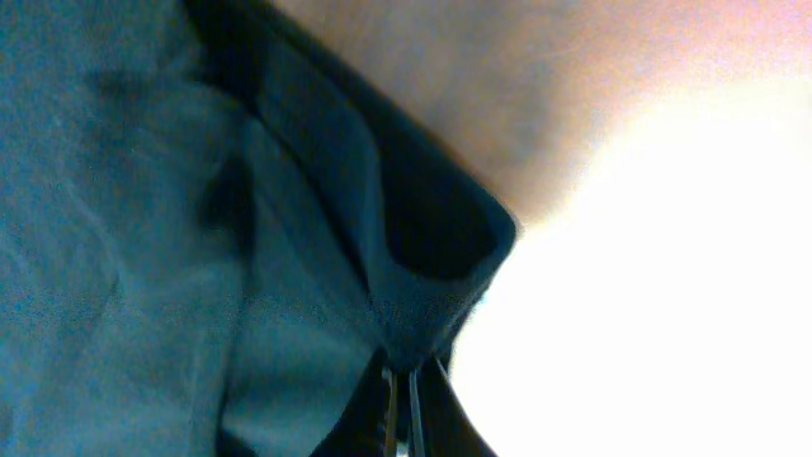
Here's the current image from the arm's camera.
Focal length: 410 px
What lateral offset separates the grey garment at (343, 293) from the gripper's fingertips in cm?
left: 1.8

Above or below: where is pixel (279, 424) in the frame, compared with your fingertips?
below

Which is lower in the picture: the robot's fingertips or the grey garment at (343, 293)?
the robot's fingertips

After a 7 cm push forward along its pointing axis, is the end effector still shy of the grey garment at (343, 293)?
no

